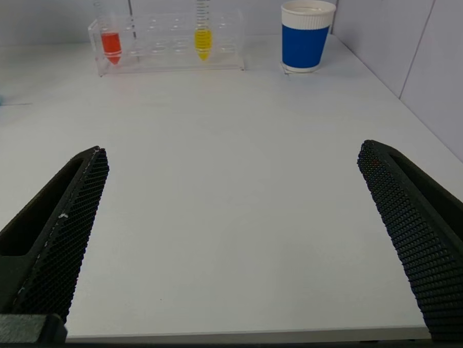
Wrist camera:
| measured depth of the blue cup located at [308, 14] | 45.4 cm |
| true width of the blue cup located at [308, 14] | 6.3 cm |
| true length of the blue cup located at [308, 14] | 10.7 cm |
